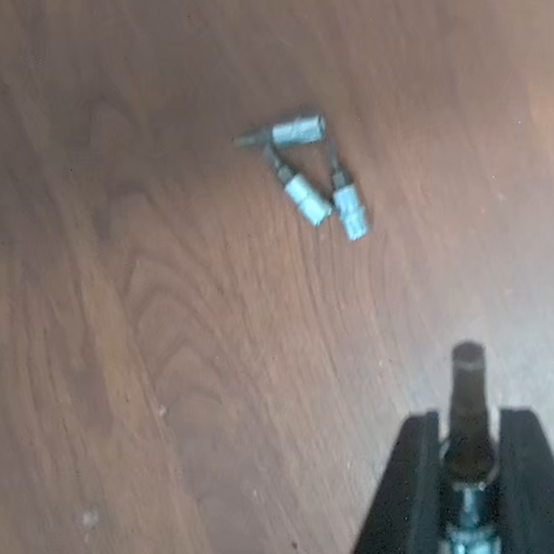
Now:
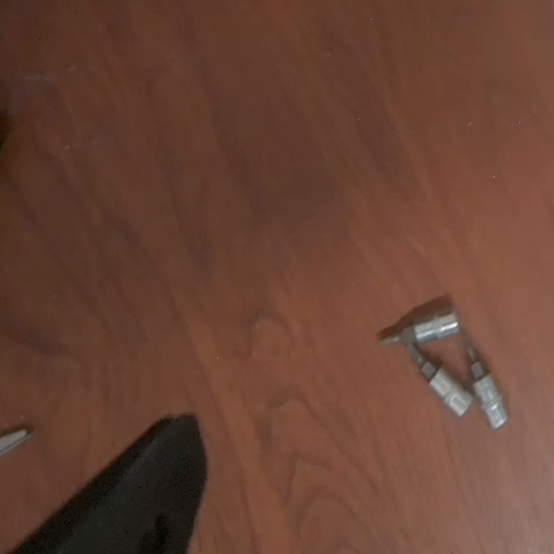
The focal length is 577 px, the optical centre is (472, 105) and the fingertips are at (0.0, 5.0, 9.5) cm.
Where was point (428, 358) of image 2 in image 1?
[286, 163]
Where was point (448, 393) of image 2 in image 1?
[304, 200]
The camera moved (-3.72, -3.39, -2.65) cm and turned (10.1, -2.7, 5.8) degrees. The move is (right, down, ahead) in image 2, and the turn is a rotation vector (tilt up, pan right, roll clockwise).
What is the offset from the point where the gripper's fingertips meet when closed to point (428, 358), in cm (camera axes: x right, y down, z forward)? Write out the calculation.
Same point in image 1: (286, 163)
Lens distortion: small
With the camera's turn undone = (286, 163) rotated by (-10.1, 2.7, -5.8) degrees = (322, 285)
Disparity in x = 322 - 428 = -106 px
Pixels from centre = 322 - 472 = -150 px
Depth = (focal length × move right - pixels from centre × move ahead) / disparity = (577 × (-3.72) - (-150) × (-2.65)) / (-106) = (-2146.44 - 397.5) / (-106) = -2543.94 / (-106) = 24.0 cm
Right of the camera ≈ -1.8 cm
Down from the camera ≈ 9.9 cm
Offset = (right, down, depth) - fingertips = (-1.8, 9.9, 24.0) - (0.0, 5.0, 9.5) = (-1.8, 4.9, 14.5) cm
Would the fingertips close on that exact spot? no
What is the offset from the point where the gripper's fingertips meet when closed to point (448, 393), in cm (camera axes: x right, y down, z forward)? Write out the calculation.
Same point in image 1: (304, 200)
Lens distortion: small
With the camera's turn undone = (304, 200) rotated by (-10.1, 2.7, -5.8) degrees = (342, 323)
Disparity in x = 342 - 448 = -106 px
Pixels from centre = 342 - 472 = -130 px
Depth = (focal length × move right - pixels from centre × move ahead) / disparity = (577 × (-3.72) - (-130) × (-2.65)) / (-106) = (-2146.44 - 344.5) / (-106) = -2490.94 / (-106) = 23.5 cm
Right of the camera ≈ -1.0 cm
Down from the camera ≈ 11.0 cm
Offset = (right, down, depth) - fingertips = (-1.0, 11.0, 23.5) - (0.0, 5.0, 9.5) = (-1.0, 6.0, 14.0) cm
Would the fingertips close on that exact spot? no
